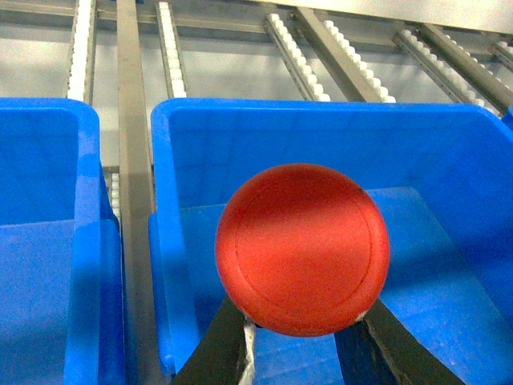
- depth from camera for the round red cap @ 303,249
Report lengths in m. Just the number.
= 0.07
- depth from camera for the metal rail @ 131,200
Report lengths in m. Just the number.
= 0.40
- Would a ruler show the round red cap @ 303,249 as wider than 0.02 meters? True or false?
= true
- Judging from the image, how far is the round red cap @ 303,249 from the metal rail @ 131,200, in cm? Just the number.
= 38
